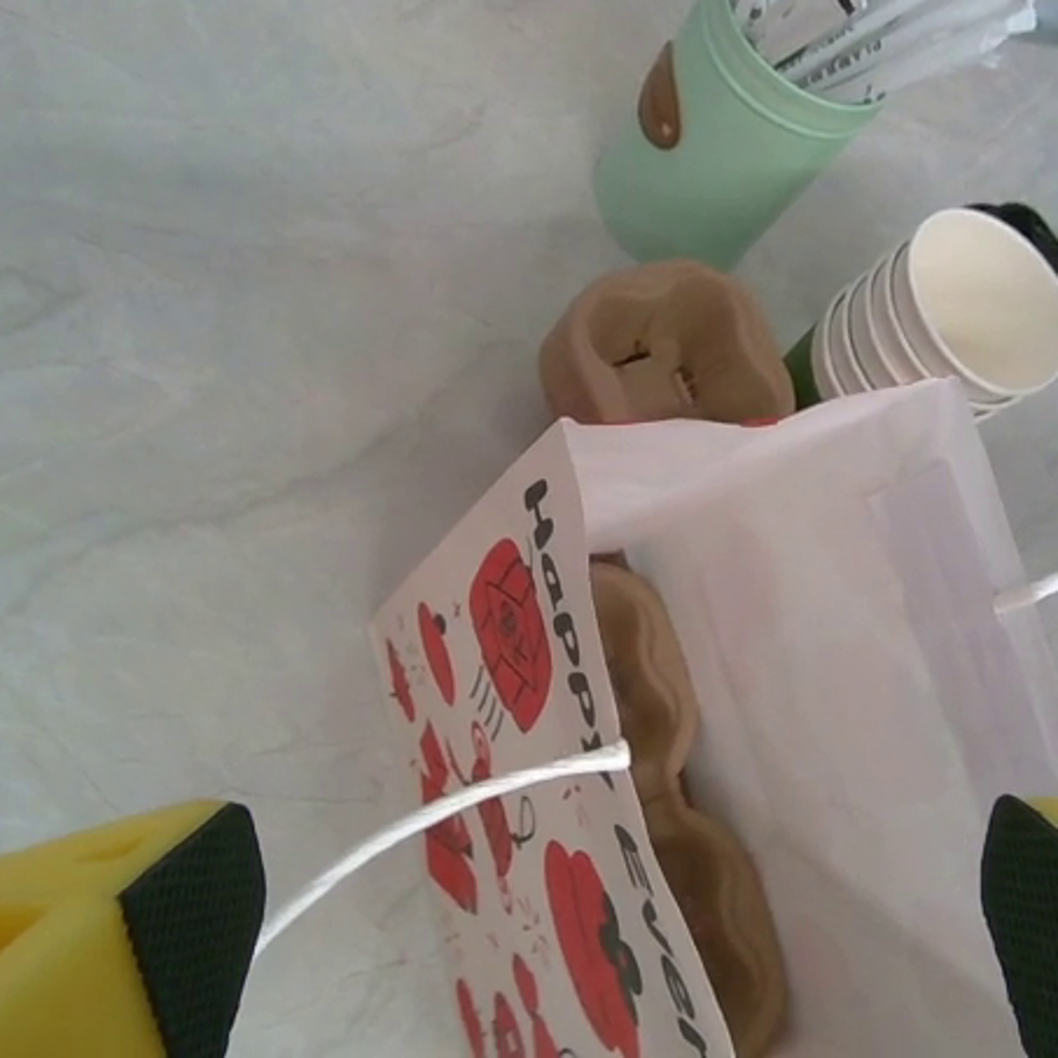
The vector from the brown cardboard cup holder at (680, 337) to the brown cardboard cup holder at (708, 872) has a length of 0.249 meters.
